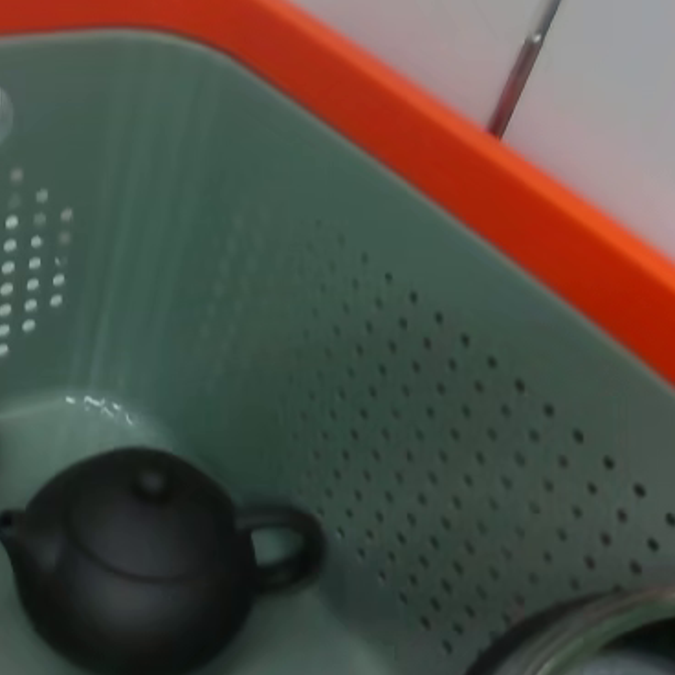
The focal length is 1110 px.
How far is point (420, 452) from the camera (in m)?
0.35
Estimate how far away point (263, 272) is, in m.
0.39
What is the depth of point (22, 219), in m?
0.39
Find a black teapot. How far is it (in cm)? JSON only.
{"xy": [138, 571], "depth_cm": 35.3}
